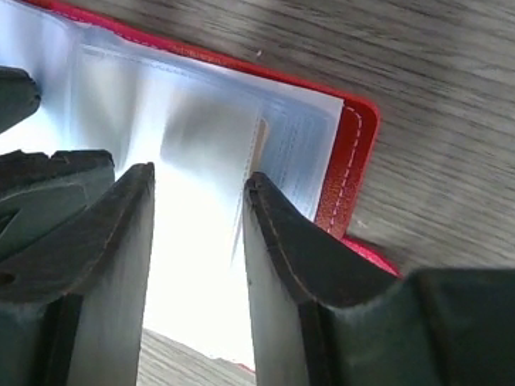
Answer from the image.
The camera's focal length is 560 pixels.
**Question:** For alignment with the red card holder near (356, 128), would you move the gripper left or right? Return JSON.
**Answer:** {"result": "right"}

